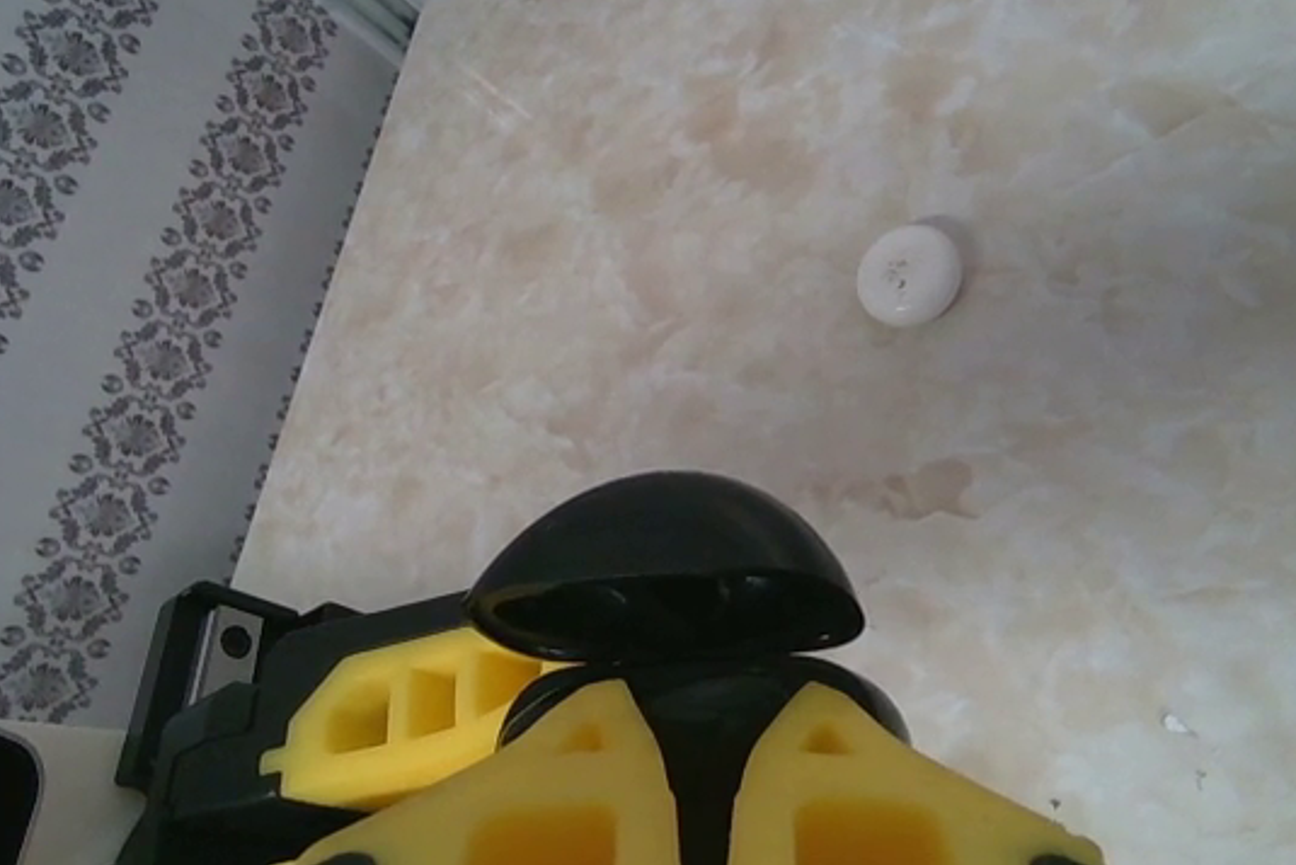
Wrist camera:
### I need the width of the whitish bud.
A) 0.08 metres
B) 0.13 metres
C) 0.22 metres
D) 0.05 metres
D

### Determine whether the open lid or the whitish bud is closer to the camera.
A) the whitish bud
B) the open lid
B

